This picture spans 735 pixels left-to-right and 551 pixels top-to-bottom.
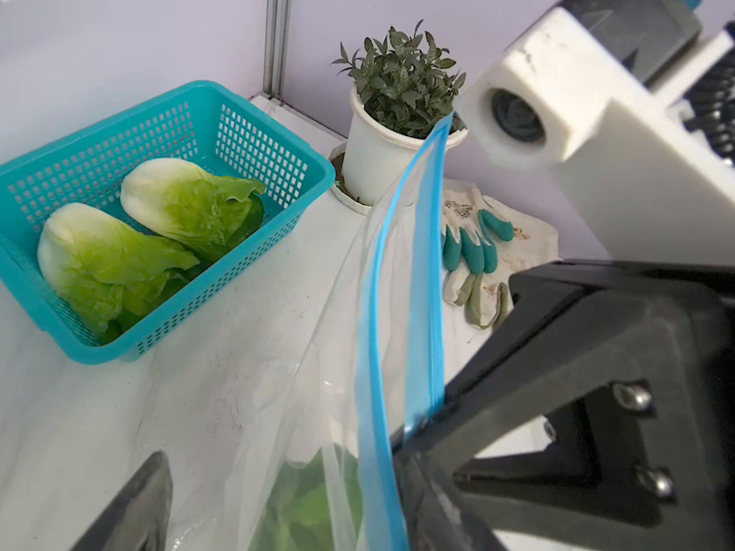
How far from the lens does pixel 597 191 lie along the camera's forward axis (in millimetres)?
132

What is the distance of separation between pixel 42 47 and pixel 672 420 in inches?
21.00

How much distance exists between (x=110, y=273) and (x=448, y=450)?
352 millimetres

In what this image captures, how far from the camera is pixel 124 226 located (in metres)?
0.373

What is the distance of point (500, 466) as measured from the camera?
0.125m

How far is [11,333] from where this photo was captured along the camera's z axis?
0.356 metres

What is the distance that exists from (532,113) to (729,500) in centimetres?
9.9

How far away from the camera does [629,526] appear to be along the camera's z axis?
11.3 centimetres

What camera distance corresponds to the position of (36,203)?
0.382m

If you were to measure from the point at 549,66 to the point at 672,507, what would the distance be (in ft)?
0.344

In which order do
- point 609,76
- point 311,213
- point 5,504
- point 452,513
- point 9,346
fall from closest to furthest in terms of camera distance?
1. point 452,513
2. point 609,76
3. point 5,504
4. point 9,346
5. point 311,213

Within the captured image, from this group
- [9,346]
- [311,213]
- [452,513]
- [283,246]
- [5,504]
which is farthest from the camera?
[311,213]

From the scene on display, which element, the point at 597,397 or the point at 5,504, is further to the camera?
the point at 5,504

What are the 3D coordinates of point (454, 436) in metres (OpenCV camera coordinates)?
(0.022, 0.040, 0.110)

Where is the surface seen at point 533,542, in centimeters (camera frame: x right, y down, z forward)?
(15.4, 24.1, 41.8)

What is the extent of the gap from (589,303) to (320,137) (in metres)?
0.635

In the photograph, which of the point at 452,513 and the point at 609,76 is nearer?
the point at 452,513

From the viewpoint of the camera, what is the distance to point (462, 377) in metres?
0.124

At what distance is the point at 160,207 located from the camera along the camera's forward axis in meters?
0.411

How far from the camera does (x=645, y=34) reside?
0.108 m

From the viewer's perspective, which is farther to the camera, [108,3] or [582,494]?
[108,3]

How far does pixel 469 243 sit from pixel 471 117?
18.83 inches

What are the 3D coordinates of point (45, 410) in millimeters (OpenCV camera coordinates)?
(-322, 128, 334)
